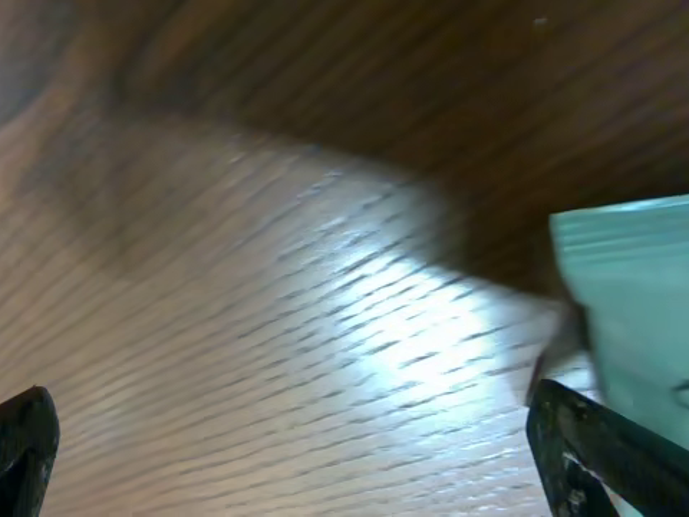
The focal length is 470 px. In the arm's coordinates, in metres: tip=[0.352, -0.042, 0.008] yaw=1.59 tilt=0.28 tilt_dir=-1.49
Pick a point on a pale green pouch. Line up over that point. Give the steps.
Pale green pouch: at (650, 253)
Spot straight below the gripper: (306, 366)
Error right in the image ~ 0.057 m
Error up in the image ~ 0.041 m
Image right, in the arm's axes = (cos(yaw), sin(yaw)) = (cos(1.59), sin(1.59)) = (-0.019, 1.000)
Image up, in the arm's axes = (-sin(yaw), cos(yaw)) = (-1.000, -0.019)
Move = error right * image right + error up * image up = 0.057 * (-0.019, 1.000) + 0.041 * (-1.000, -0.019) = (-0.042, 0.056) m
Target = tip + move = (0.352, -0.042) + (-0.042, 0.056) = (0.310, 0.014) m
Distance to move = sqrt((-0.042)**2 + 0.056**2) = 0.070 m
Lined up to begin with (within 0.02 m)? 0.070 >= 0.02, so no
